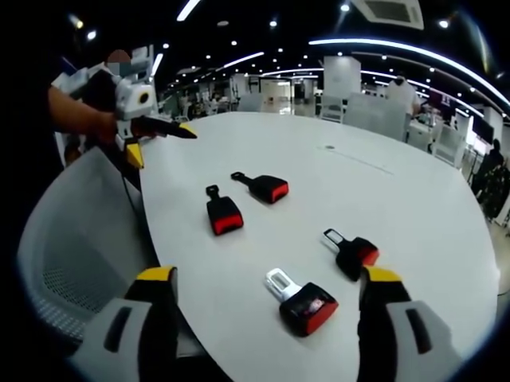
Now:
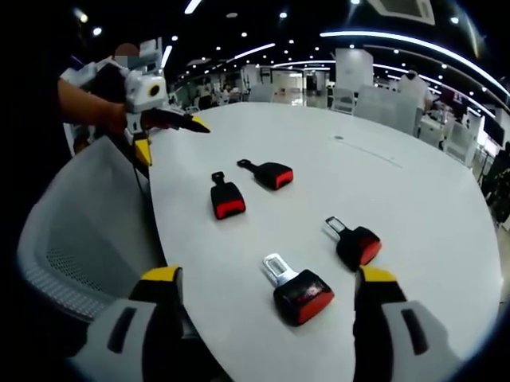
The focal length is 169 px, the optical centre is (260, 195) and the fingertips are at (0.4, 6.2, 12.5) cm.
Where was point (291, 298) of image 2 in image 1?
[298, 311]
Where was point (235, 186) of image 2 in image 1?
[231, 201]
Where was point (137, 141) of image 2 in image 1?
[129, 145]
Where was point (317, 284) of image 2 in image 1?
[321, 296]
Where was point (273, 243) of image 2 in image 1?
[273, 257]
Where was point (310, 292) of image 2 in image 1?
[315, 304]
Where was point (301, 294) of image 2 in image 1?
[307, 306]
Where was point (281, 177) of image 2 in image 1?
[277, 191]
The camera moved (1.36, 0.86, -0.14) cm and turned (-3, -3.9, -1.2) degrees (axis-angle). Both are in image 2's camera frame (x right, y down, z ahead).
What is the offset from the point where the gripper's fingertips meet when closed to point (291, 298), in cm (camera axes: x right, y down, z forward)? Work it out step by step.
In image 1: (298, 311)
Lens distortion: too large to triangulate
Depth by eye ≈ 13.4 cm
Right of the camera ≈ 2.9 cm
Down from the camera ≈ 9.5 cm
Offset = (right, down, depth) − fingertips = (2.9, 9.5, 13.4) − (0.4, 6.2, 12.5) = (2.5, 3.3, 0.9) cm
Is that point where the fingertips would close? no
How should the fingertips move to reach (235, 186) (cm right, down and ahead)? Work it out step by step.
In image 1: (231, 201)
Lens distortion: small
Without the rotation = (231, 201) rotated by (3, 3.9, 1.2) degrees = (243, 192)
Parallax in x = 243 − 235 = 8 px, too small to triangulate
Depth by eye ≈ 29.0 cm
Right of the camera = (x − centre x) × depth / focal length = (235 − 260) × 29.0 / 169 = -4.3 cm
Down from the camera = (y − centre y) × depth / focal length = (186 − 195) × 29.0 / 169 = -1.5 cm
Offset = (right, down, depth) − fingertips = (-4.3, -1.5, 29.0) − (0.4, 6.2, 12.5) = (-4.7, -7.7, 16.5) cm
Is that point where the fingertips would close? no
